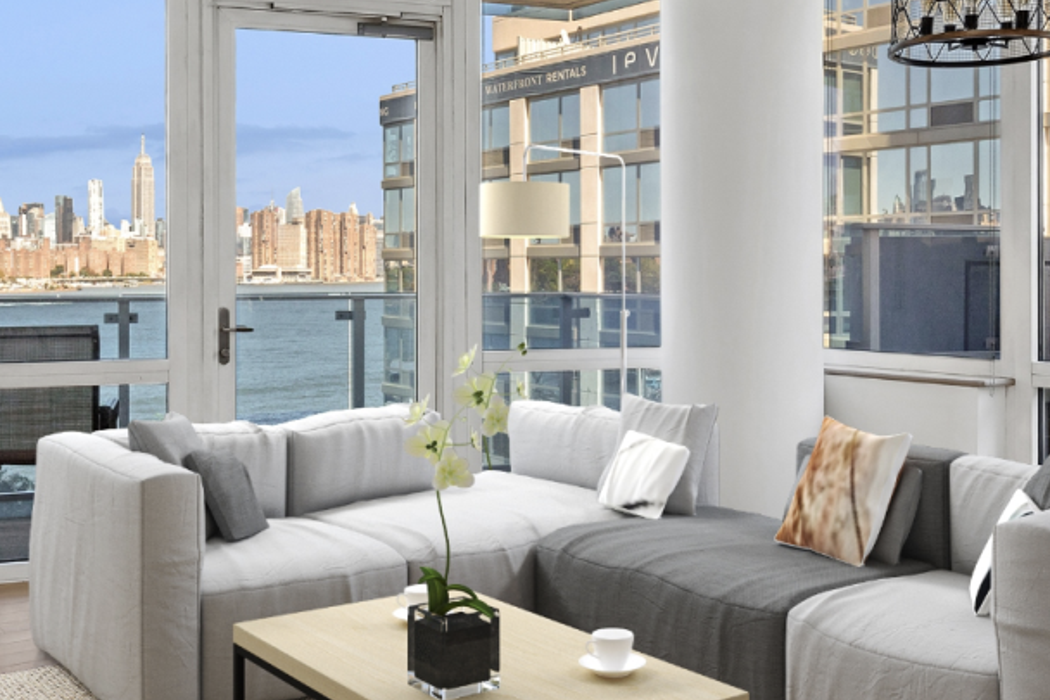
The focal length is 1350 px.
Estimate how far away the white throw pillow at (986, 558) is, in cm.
309.6
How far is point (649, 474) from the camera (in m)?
4.297
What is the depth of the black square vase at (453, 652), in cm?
270.3
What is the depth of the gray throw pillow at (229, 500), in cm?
394.9
